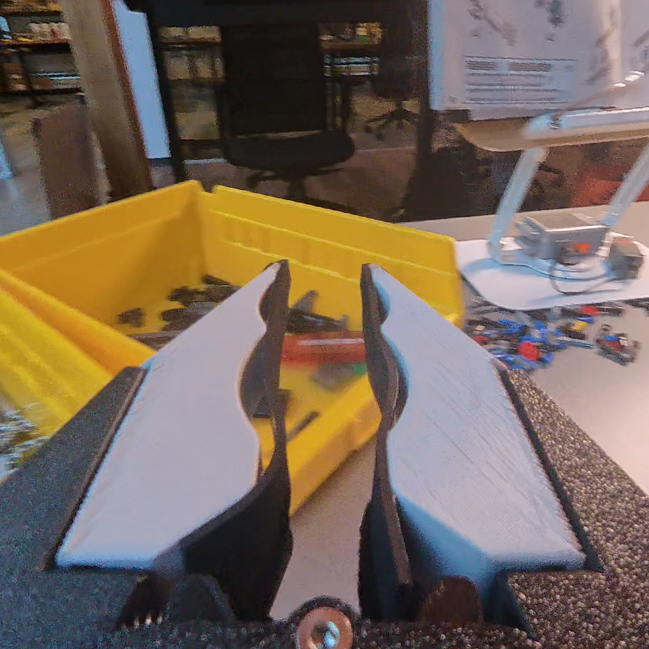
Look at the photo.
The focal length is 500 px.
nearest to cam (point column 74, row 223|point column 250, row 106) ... Point column 74, row 223.
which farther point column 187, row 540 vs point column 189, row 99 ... Point column 189, row 99.
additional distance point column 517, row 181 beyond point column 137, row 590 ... 40.5 cm.
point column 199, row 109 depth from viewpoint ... 432.3 cm.
